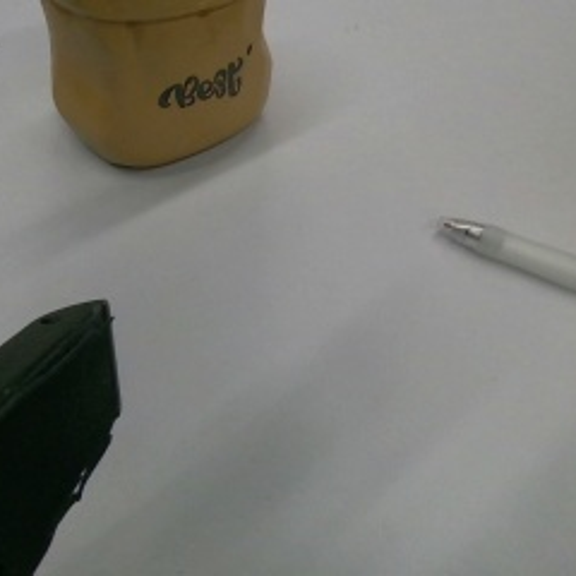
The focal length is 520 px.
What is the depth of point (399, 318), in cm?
17.8
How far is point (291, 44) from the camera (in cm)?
26.2
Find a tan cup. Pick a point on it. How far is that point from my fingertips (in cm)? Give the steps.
Where the fingertips would meet: at (344, 322), depth ≈ 11.4 cm
Tan cup: at (159, 61), depth ≈ 16.8 cm
Ahead = object depth − fingertip depth = 16.8 − 11.4 = 5.4 cm
Right of the fingertips ≈ -5.5 cm
Down from the fingertips ≈ -8.1 cm
Total distance = √(ahead² + right² + down²) = √(5.4² + (-5.5)² + (-8.1)²) = 11.2 cm
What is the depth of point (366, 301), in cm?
18.1
